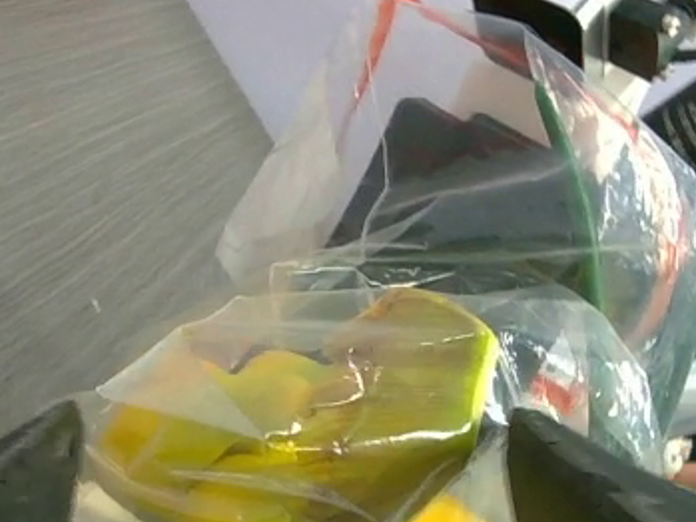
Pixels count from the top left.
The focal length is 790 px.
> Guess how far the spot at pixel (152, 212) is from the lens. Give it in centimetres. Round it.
53 cm.
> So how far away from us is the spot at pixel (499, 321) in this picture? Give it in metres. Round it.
0.17 m.
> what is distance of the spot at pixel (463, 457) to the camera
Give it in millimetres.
151 mm.
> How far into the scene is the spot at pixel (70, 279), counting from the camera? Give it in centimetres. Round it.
43 cm.
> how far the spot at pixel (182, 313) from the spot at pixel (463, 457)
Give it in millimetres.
376 mm.
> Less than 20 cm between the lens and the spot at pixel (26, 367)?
No.
